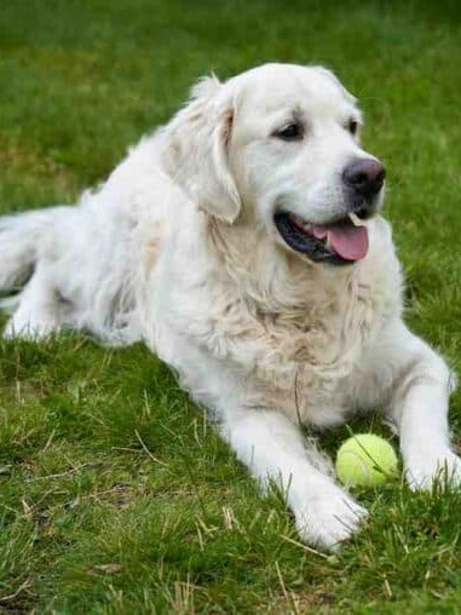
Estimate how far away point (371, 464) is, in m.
2.963
